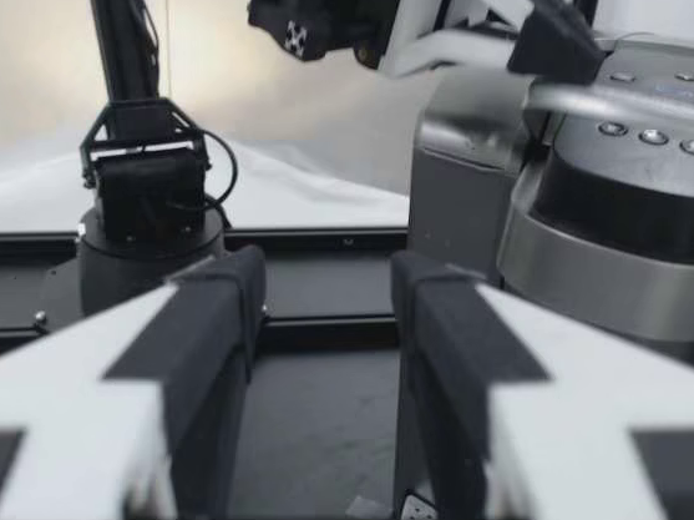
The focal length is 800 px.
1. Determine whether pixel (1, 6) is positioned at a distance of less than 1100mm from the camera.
Yes
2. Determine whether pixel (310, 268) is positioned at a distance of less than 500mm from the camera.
No
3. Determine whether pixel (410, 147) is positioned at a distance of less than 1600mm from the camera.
Yes
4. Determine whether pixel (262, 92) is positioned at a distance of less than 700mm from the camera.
No
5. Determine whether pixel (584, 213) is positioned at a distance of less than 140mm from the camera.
No
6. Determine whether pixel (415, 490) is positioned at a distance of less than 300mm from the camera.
No
